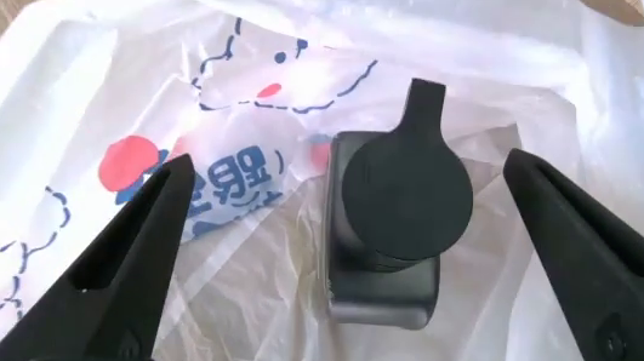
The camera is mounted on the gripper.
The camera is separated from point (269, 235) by 225 mm.
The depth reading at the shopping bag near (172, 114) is 183 mm.
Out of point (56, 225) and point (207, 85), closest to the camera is point (56, 225).
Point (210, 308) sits 212 mm from the camera.
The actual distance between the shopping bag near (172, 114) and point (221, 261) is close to 86 mm.
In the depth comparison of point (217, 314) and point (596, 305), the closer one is point (596, 305).
